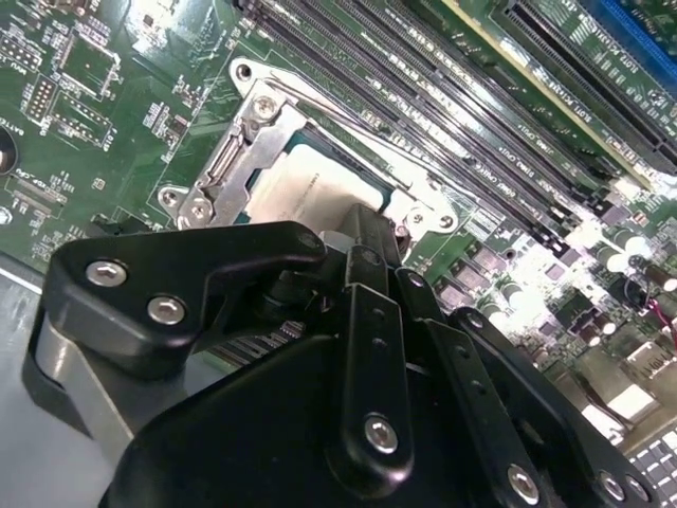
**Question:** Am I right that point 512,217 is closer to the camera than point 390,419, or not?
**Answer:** No

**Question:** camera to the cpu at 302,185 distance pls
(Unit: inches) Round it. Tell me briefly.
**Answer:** 6 in, roughly.

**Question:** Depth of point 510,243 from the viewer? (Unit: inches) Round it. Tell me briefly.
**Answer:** That's 7 in.

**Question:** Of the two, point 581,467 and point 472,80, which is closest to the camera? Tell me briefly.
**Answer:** That's point 581,467.

